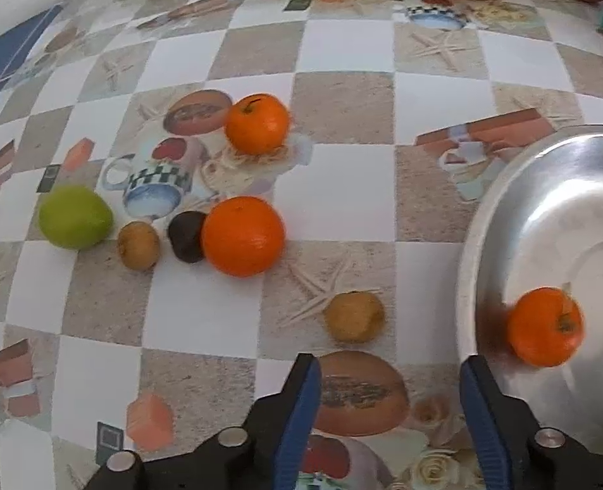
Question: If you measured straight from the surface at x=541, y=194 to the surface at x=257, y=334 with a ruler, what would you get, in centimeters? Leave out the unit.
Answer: 16.3

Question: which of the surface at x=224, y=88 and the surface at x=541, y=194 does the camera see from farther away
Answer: surface at x=224, y=88

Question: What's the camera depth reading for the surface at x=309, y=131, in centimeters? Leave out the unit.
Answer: 22.8

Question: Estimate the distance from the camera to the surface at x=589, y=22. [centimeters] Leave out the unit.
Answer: 24.8

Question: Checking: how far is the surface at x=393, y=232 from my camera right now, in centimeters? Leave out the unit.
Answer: 19.5

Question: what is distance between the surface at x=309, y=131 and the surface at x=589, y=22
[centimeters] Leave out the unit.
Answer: 29.7

